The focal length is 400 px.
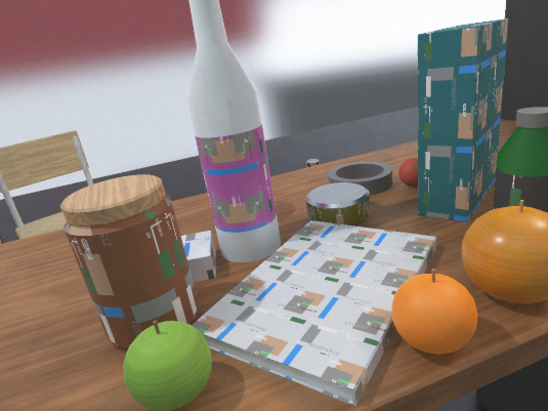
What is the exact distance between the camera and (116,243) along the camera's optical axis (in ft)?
1.002

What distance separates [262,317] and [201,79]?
0.239 metres

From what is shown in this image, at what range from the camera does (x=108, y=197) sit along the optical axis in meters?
0.318

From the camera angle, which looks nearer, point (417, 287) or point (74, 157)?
point (417, 287)

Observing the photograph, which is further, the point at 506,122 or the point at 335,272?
the point at 506,122

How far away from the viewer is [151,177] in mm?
353

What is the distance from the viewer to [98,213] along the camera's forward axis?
299mm

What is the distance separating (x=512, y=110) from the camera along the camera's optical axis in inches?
34.05

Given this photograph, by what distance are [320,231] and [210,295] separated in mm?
153

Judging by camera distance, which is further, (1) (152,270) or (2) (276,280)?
(2) (276,280)

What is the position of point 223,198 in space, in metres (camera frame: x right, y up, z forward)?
(-0.055, 0.008, 0.438)

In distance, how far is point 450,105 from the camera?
438mm

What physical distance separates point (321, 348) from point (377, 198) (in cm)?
33.3

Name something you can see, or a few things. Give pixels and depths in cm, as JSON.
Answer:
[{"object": "ball", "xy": [409, 171], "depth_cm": 58.5}, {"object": "jar", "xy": [130, 255], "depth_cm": 31.2}, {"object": "bottle", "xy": [228, 133], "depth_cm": 40.9}, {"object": "box", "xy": [459, 116], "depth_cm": 43.7}]

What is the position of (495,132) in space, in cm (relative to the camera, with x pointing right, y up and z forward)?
(29.6, 9.7, 53.2)

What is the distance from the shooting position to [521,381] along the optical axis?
3.385 ft

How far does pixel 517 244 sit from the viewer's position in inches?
11.75

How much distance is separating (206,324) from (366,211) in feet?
0.867
